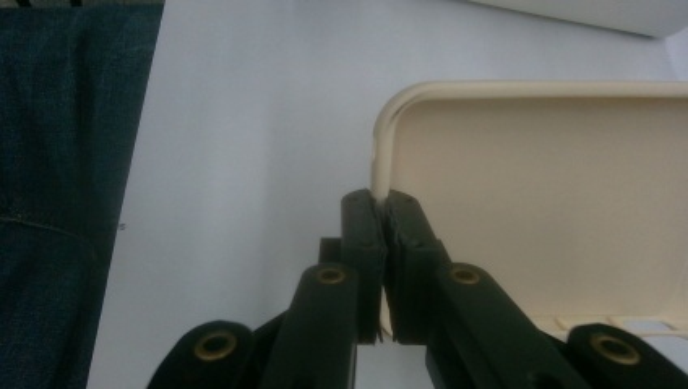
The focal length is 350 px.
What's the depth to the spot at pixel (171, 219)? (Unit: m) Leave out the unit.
0.168
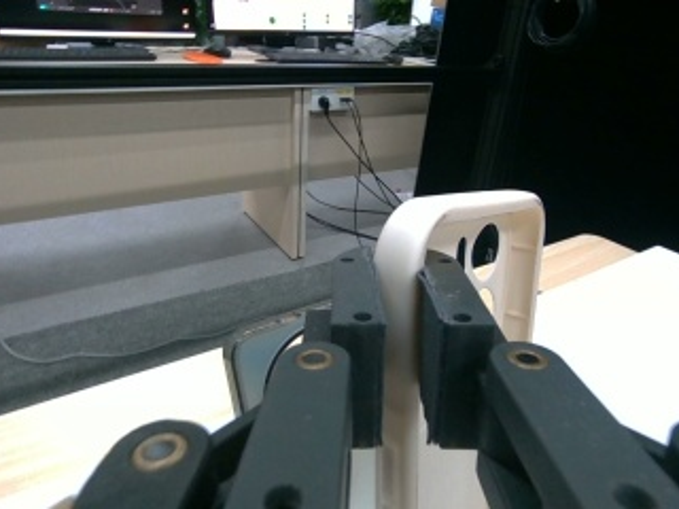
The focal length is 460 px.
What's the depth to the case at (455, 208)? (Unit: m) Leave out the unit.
0.110
